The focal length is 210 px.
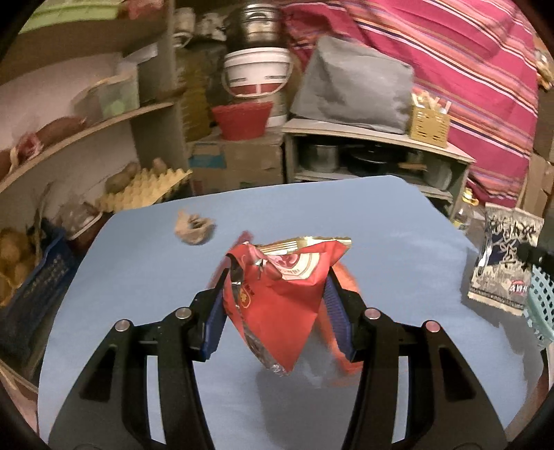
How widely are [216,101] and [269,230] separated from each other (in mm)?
855

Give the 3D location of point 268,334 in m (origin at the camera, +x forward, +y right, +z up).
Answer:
(0.096, -0.004, -0.057)

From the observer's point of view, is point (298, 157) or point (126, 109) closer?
point (126, 109)

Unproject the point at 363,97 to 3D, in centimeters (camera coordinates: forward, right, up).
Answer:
(65.5, 32.0, 45.7)

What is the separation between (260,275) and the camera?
100 millimetres

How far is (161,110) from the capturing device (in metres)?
0.608

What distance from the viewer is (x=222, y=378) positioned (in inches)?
6.23

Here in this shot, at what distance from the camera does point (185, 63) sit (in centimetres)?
62.3

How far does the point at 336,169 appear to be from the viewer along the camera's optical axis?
866 mm

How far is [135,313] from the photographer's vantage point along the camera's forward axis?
0.693 ft

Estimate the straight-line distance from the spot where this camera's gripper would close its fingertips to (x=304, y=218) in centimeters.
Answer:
23.7

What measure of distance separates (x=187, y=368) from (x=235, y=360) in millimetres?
161

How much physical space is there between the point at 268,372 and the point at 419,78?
47.99 inches

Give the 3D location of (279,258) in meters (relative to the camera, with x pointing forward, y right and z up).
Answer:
(0.112, 0.001, -0.020)

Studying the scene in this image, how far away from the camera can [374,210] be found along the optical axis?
0.368 m

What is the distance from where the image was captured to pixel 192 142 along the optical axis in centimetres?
73.0

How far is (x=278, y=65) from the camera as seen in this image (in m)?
0.741

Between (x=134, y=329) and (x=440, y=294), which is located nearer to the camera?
(x=134, y=329)

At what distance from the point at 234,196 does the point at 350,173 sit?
1.961ft

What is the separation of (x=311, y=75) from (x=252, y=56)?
260mm

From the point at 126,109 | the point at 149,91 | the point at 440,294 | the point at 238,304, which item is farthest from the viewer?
the point at 149,91

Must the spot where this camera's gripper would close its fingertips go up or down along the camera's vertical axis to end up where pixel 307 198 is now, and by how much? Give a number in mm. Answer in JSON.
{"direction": "up", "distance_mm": 77}

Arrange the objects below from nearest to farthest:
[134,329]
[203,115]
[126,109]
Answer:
[134,329] < [126,109] < [203,115]

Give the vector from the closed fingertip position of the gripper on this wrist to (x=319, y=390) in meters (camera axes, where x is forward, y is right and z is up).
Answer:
(0.015, 0.038, -0.120)

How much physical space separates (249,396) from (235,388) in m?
0.015

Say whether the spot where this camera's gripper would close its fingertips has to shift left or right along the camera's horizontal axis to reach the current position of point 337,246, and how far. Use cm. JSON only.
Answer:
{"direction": "right", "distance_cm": 3.6}
